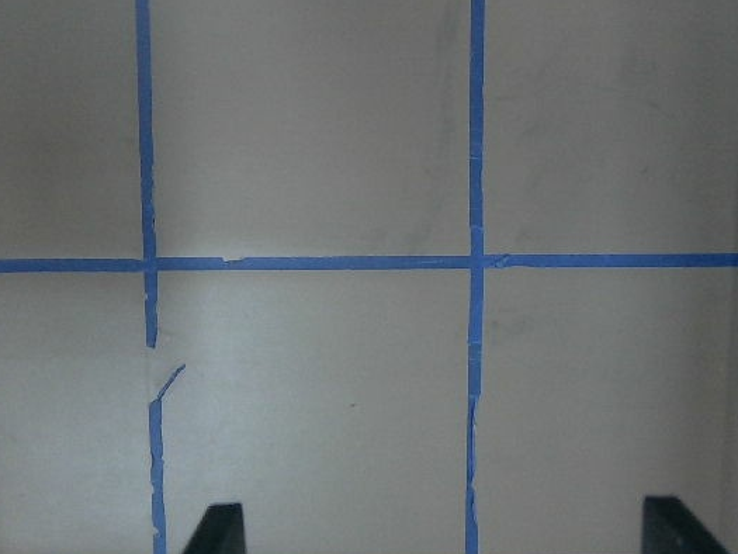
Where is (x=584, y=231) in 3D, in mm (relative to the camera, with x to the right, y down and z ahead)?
(162, -34, 482)

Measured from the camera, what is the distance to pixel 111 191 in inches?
19.42

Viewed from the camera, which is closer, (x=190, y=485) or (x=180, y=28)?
(x=180, y=28)

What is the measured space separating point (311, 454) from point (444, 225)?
8.10 inches

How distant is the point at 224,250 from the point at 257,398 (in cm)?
11.6

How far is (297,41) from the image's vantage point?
18.74 inches

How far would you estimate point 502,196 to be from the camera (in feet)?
1.580

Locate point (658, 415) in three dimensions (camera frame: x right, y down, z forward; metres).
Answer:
(0.224, 0.107, 0.495)

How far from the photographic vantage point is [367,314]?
19.51 inches

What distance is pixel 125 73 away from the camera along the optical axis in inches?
19.03

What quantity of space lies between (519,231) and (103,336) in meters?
0.327

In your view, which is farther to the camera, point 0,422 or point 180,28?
point 0,422

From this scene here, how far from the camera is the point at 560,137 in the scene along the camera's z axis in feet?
1.559

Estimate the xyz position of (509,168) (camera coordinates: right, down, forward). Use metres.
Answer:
(0.105, -0.081, 0.479)

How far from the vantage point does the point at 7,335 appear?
0.508 m

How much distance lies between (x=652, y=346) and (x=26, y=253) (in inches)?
18.95

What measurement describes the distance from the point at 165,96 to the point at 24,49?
10.8 cm

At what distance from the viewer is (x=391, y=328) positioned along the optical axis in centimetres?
49.6

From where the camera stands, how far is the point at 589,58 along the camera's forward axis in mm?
468

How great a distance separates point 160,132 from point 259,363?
0.614 feet
